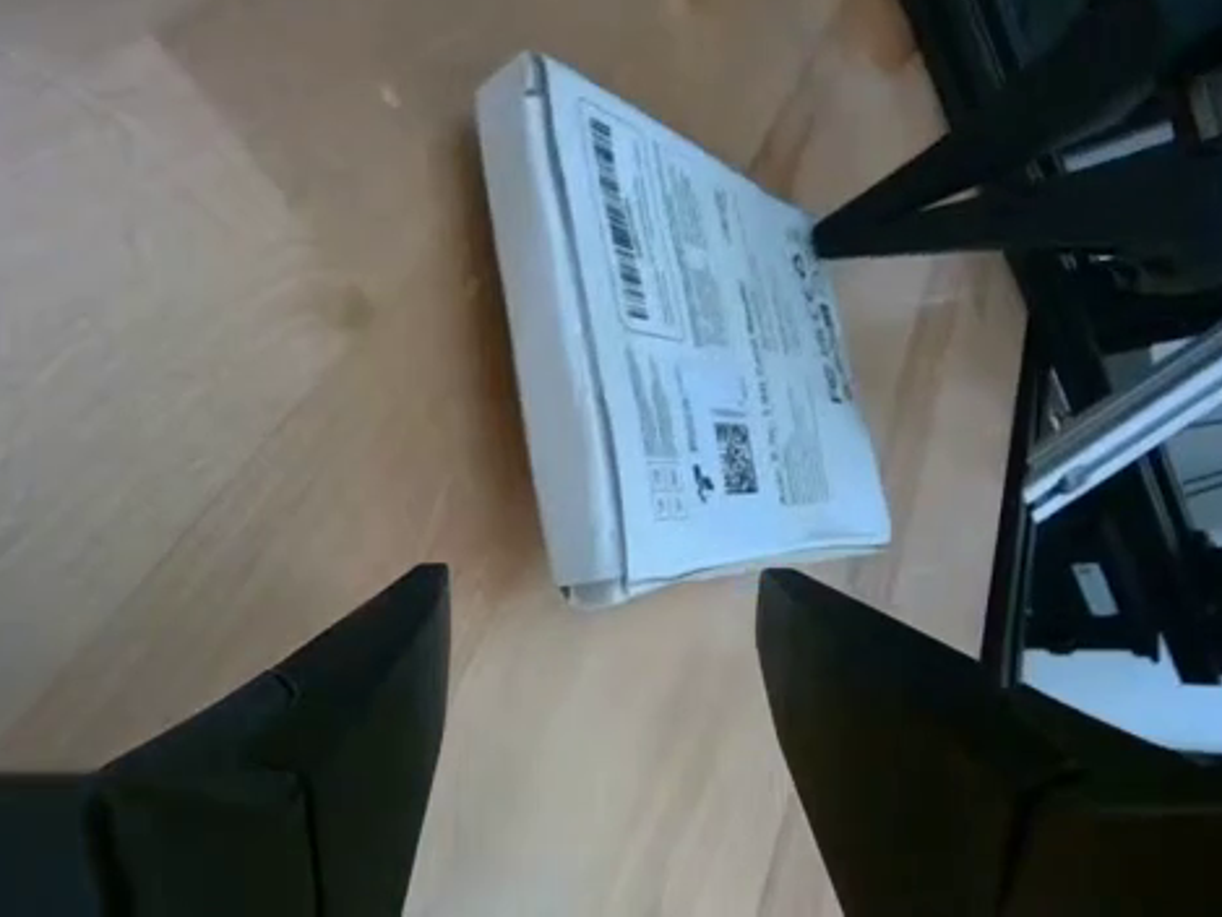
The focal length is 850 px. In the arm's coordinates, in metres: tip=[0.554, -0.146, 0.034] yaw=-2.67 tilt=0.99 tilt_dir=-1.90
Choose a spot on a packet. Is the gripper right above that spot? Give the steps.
Packet: pixel (704, 371)
Going straight down, the gripper lands at: (429, 617)
Gap right in the image ≈ 0.042 m
Gap up in the image ≈ 0.045 m
Image right, in the arm's axes = (cos(yaw), sin(yaw)) = (cos(-2.67), sin(-2.67)) = (-0.891, -0.454)
Image up, in the arm's axes = (-sin(yaw), cos(yaw)) = (0.454, -0.891)
Move = gap right × image right + gap up × image up = 0.042 × (-0.891, -0.454) + 0.045 × (0.454, -0.891) = (-0.017, -0.059) m
Goal = tip + move = (0.554, -0.146) + (-0.017, -0.059) = (0.537, -0.205) m
Distance to move = √((-0.017)² + (-0.059)²) = 0.061 m
Lined up (within 0.02 m)? 0.061 ≥ 0.02, so no
